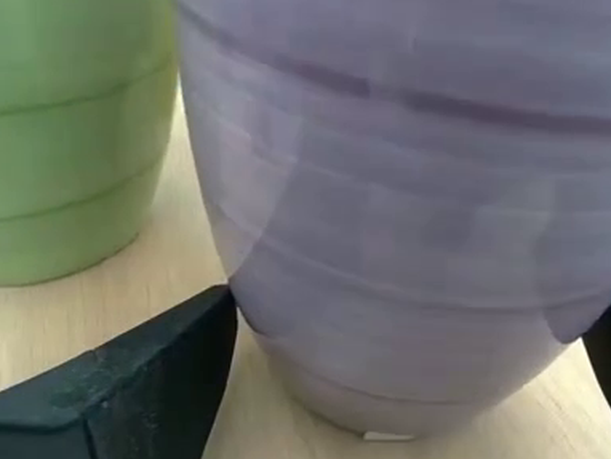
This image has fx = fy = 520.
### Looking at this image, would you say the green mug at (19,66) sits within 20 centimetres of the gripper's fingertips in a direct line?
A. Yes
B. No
A

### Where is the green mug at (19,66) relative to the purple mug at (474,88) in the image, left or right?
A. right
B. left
B

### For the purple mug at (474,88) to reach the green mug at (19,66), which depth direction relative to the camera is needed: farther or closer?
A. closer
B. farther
B

